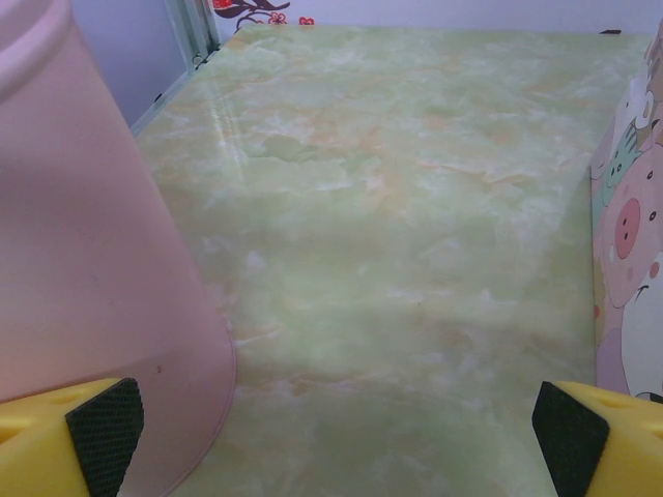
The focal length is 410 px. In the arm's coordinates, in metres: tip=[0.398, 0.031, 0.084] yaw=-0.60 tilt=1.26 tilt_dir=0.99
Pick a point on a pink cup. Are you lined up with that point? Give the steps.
Pink cup: at (94, 260)
Going straight down, the gripper lands at: (346, 463)
Offset right in the picture ≈ -0.049 m
Offset up in the picture ≈ 0.011 m
Picture right, in the arm's axes = (cos(yaw), sin(yaw)) = (cos(-0.60), sin(-0.60)) = (0.825, -0.565)
Picture up, in the arm's axes = (-sin(yaw), cos(yaw)) = (0.565, 0.825)
Move = offset right × picture right + offset up × picture up = -0.049 × (0.825, -0.565) + 0.011 × (0.565, 0.825) = (-0.034, 0.037) m
New position = tip + move = (0.398, 0.031) + (-0.034, 0.037) = (0.364, 0.068) m
Length of the move = √((-0.034)² + 0.037²) = 0.050 m
Lined up (within 0.02 m)? 0.050 ≥ 0.02, so no
